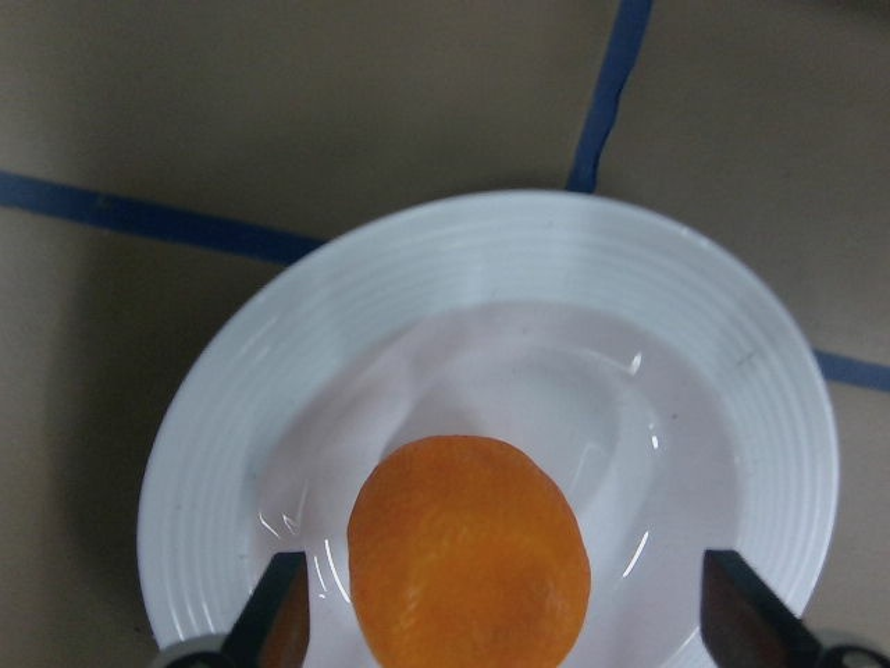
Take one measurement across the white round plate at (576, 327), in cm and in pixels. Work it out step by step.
True size ≈ 20.5 cm
Edges: (160, 429), (833, 429)
Size in the image = 833 - 160 = 673 px
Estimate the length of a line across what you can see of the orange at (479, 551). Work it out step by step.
True size ≈ 6.6 cm
Edges: (349, 551), (584, 551)
Size in the image = 584 - 349 = 235 px
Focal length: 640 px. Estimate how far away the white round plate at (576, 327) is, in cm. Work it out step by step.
Distance from the camera = focal length × true size / size in the image = 640 × 20.5 / 673 = 19.5 cm
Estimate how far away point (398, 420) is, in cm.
21.2
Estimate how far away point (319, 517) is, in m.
0.216
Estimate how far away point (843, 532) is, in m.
0.264
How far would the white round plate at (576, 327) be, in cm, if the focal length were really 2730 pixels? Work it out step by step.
Distance from the camera = focal length × true size / size in the image = 2730 × 20.5 / 673 = 83.2 cm
